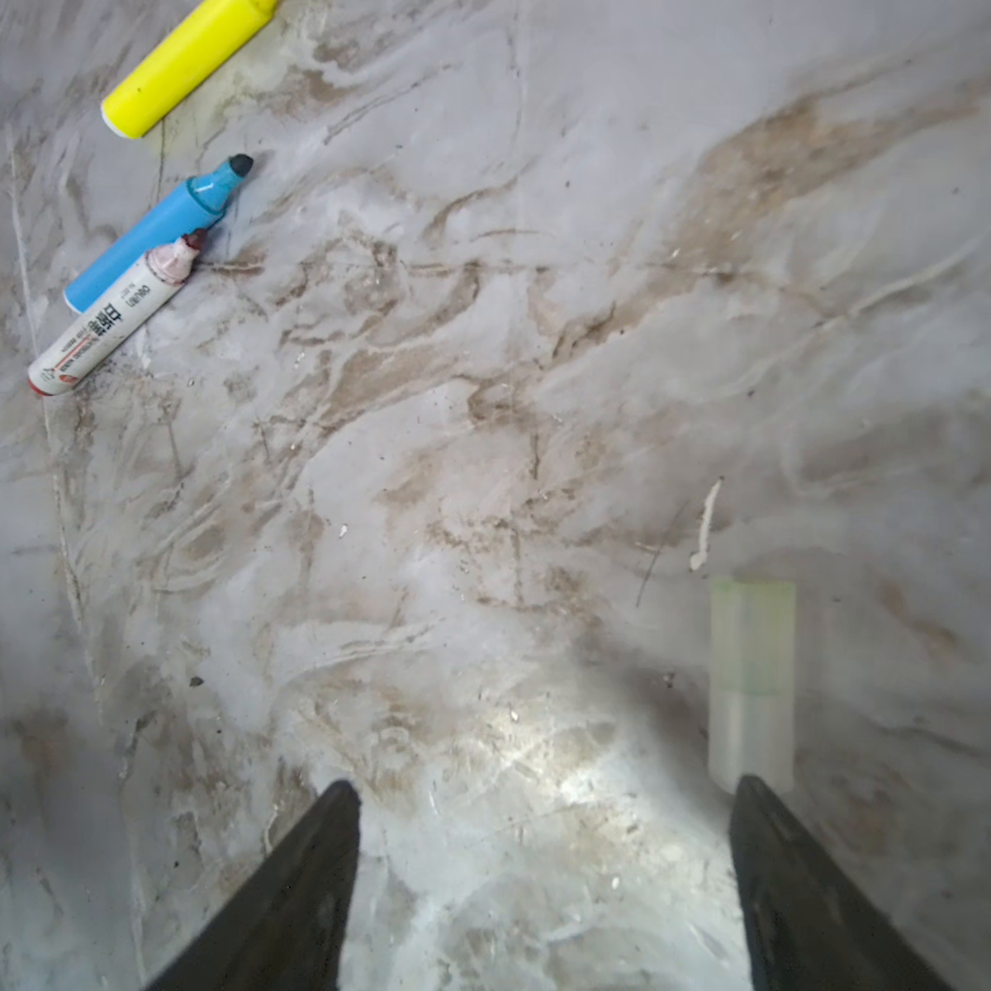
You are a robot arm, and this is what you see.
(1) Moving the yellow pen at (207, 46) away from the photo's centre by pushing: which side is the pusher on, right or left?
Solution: right
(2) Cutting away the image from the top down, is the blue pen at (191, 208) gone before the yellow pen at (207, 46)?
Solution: no
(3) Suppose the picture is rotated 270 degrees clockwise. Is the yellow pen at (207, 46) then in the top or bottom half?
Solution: bottom
